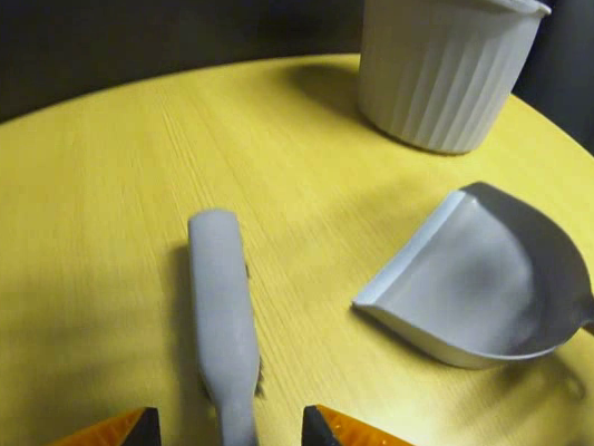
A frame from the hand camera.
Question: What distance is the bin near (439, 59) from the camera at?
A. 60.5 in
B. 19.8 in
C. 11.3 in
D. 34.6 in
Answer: C

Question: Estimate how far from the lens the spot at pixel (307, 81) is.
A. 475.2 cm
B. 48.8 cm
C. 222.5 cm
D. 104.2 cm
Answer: B

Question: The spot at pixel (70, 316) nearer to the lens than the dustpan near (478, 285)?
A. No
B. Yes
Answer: B

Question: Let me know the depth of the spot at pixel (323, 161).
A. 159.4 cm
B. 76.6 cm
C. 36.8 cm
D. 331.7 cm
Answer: C

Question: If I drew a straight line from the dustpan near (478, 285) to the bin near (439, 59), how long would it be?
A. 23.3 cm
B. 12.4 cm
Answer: A

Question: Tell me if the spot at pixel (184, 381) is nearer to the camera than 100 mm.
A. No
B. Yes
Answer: A

